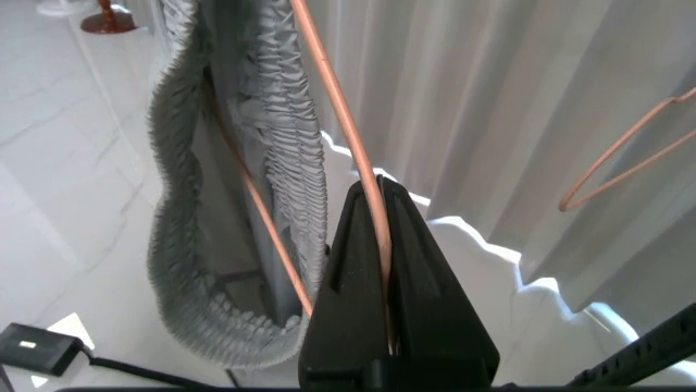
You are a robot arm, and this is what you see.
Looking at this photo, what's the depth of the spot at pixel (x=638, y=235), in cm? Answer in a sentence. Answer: The range from the camera to the spot at pixel (x=638, y=235) is 94.6 cm.
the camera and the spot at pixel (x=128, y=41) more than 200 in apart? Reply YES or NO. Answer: NO
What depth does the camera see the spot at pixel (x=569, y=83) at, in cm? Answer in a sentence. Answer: The estimated depth of the spot at pixel (x=569, y=83) from the camera is 91.6 cm.
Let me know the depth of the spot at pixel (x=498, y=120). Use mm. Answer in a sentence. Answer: In this image, the depth of the spot at pixel (x=498, y=120) is roughly 1107 mm.
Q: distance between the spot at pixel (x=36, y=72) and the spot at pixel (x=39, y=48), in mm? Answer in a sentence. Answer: The vector from the spot at pixel (x=36, y=72) to the spot at pixel (x=39, y=48) has a length of 360 mm.
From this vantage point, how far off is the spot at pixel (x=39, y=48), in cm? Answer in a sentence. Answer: Along the camera's viewing axis, the spot at pixel (x=39, y=48) is 225.8 cm out.
